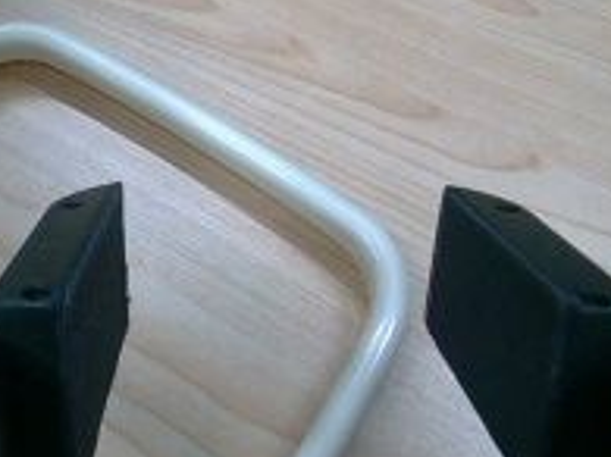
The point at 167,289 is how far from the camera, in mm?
186 millimeters.
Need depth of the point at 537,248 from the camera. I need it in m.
0.088 meters.
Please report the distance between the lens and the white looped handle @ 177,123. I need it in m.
0.202 meters.
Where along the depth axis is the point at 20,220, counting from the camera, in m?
0.189 meters.
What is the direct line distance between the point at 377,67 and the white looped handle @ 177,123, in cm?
7.1 centimeters.
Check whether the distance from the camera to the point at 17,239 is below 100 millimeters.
No.
